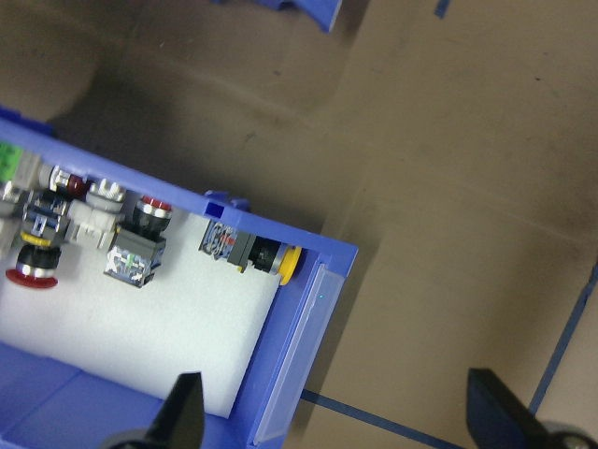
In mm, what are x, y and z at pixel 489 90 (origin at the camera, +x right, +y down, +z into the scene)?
(177, -127, 411)

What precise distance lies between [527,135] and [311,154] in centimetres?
20.8

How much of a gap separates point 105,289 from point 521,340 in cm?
39.8

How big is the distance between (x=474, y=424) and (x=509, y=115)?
0.351 meters

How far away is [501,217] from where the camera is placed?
1.375ft

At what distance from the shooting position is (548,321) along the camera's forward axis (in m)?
0.426

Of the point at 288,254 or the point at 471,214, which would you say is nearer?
the point at 288,254

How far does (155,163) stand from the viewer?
41.0cm

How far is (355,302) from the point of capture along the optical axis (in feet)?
1.387

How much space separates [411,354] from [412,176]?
0.575 feet

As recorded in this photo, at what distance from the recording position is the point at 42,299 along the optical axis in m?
0.381

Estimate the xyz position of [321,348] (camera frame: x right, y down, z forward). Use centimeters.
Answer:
(1.9, 12.2, 42.2)

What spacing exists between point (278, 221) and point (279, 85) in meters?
0.128

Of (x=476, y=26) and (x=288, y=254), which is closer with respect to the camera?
(x=288, y=254)

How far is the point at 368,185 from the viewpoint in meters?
0.415

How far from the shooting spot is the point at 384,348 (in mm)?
425

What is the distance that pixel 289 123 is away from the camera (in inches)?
16.13

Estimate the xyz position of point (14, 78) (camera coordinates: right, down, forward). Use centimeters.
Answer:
(-26.9, -13.6, 40.2)

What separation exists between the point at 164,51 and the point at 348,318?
307mm

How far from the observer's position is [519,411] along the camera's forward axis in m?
0.117
